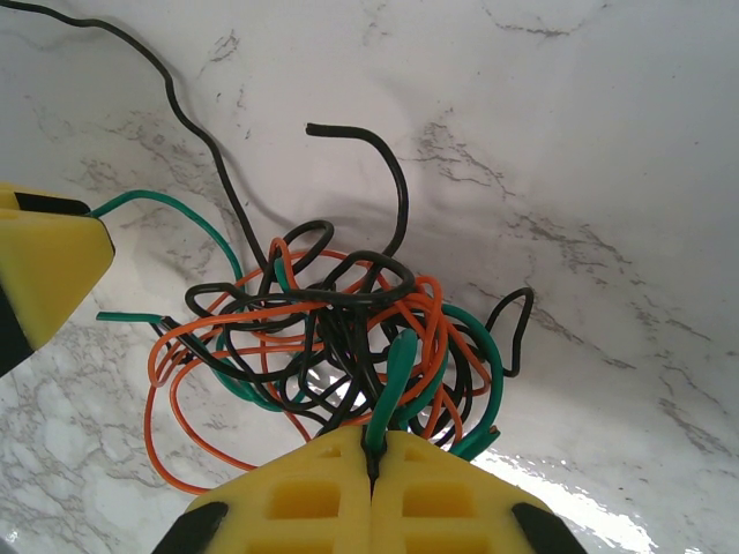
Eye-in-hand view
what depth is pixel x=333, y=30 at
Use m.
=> 0.143 m
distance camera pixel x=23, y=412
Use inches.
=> 9.1 in
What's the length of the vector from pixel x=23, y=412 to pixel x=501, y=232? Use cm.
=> 25.1 cm
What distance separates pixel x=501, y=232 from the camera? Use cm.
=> 12.7 cm
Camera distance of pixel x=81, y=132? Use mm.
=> 194 mm
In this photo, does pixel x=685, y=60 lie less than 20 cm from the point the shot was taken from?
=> Yes
